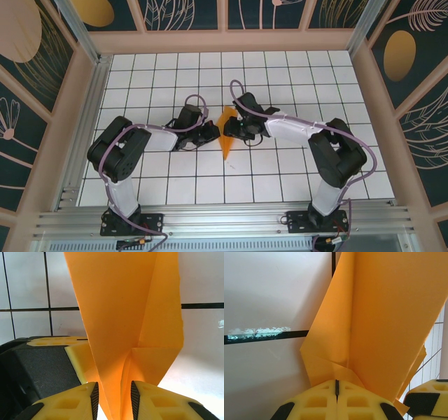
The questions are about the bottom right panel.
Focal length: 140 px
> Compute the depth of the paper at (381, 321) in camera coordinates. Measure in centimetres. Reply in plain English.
9.1 centimeters, roughly.
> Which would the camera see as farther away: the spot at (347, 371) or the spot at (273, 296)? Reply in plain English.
The farther one is the spot at (347, 371).
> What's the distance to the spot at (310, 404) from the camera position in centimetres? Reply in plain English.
Roughly 7.0 centimeters from the viewpoint.
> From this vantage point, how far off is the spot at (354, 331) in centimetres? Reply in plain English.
It's about 10.8 centimeters away.
